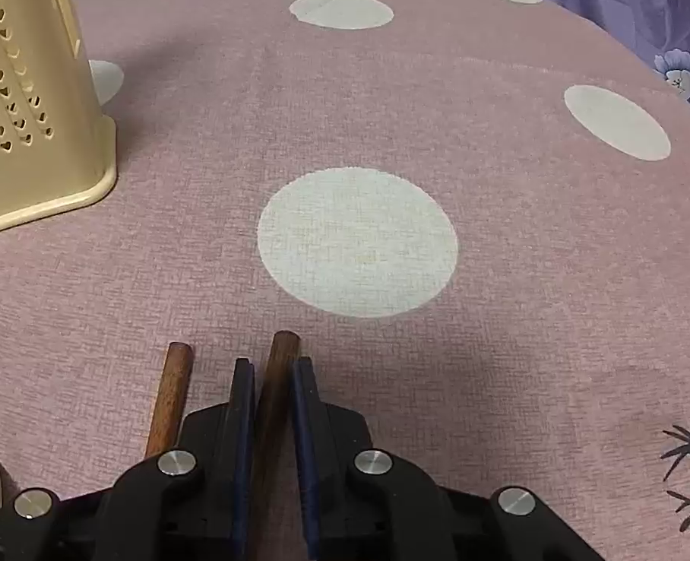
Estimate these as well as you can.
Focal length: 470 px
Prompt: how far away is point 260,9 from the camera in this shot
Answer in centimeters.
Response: 28.1 cm

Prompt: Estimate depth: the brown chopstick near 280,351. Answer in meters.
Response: 0.136 m

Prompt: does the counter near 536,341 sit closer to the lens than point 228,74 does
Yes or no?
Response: Yes

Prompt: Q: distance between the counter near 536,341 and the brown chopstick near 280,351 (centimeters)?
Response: 8.3 cm

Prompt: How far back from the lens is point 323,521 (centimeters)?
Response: 6.8 cm

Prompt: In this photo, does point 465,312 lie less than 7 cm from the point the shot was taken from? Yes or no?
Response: No

